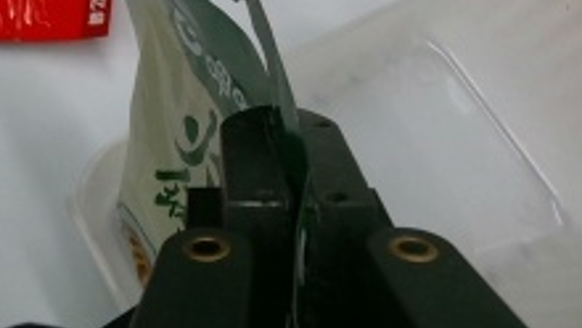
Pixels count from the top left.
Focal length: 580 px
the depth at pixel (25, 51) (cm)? About 25.8 centimeters
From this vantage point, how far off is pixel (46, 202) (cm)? About 24.2 centimeters
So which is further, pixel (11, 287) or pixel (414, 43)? Pixel (414, 43)
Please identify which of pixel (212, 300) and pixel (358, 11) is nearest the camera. Pixel (212, 300)
